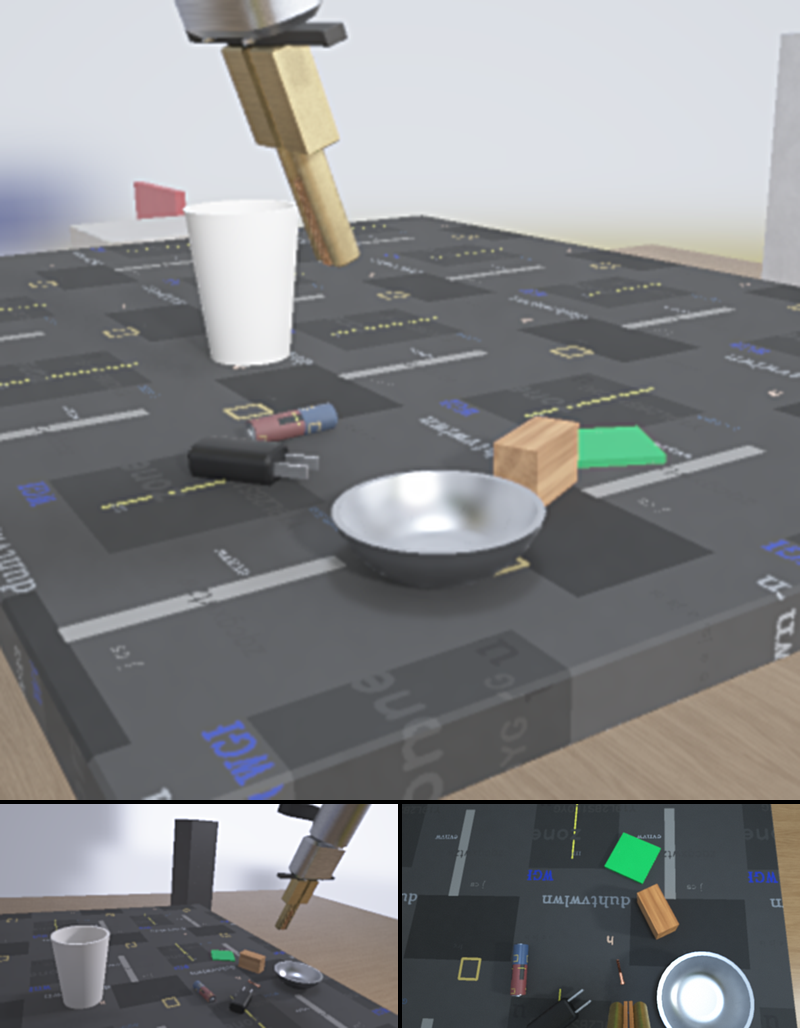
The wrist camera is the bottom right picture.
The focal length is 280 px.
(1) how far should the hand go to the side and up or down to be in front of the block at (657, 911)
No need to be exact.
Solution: It needs 0.03 metres right and 0.05 metres up.
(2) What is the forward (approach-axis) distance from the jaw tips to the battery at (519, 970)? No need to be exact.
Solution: About 0.11 metres.
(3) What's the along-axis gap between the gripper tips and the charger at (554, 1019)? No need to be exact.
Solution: 0.09 metres.
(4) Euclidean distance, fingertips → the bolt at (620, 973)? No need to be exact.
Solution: Looks like 0.12 metres.
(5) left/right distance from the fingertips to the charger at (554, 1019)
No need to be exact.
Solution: Close to 0.07 metres left.
